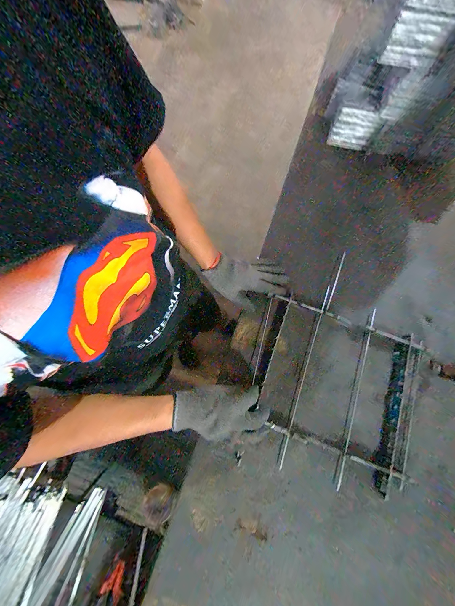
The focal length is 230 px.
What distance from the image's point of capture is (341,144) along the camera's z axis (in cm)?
66.3

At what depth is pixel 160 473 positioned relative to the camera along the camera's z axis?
0.698m

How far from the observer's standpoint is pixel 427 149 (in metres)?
0.570

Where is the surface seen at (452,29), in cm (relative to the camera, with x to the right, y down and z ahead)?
(38.7, -47.1, 38.9)

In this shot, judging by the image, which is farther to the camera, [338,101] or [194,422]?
[338,101]

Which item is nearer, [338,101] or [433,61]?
[433,61]

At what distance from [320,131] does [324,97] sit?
0.074 meters

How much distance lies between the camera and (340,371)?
491mm

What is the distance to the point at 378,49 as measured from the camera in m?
0.493

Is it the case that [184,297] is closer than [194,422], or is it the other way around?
[194,422]

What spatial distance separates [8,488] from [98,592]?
1.020 feet

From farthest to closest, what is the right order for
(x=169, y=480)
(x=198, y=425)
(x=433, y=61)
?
1. (x=169, y=480)
2. (x=433, y=61)
3. (x=198, y=425)

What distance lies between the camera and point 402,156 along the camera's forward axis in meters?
0.609

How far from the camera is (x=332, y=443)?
45.1 centimetres

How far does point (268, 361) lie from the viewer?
1.598ft

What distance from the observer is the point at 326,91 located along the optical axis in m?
0.622

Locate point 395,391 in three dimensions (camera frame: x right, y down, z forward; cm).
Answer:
(34.7, 18.3, 46.8)

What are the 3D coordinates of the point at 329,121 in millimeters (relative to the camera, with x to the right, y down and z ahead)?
(291, -515, 643)

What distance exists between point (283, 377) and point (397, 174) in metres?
0.645

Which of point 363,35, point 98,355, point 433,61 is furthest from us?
point 363,35

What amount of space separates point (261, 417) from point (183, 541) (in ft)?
1.481

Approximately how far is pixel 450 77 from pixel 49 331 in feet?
2.619

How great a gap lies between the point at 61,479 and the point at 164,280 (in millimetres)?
621
